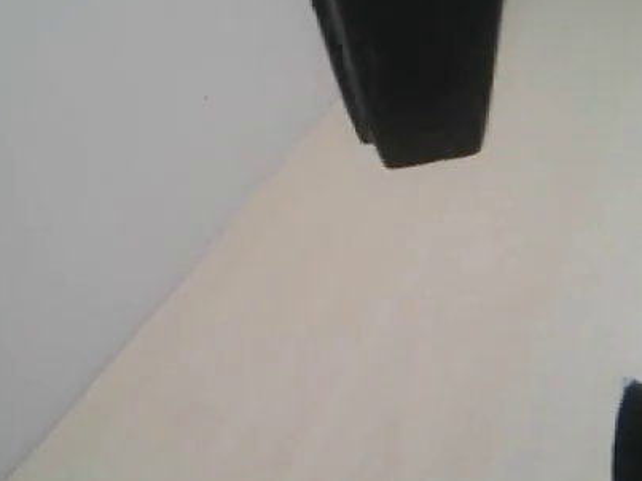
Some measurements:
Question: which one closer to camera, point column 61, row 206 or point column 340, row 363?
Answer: point column 340, row 363

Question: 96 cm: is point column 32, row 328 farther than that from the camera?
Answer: no

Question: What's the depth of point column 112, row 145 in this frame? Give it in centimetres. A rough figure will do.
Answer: 46

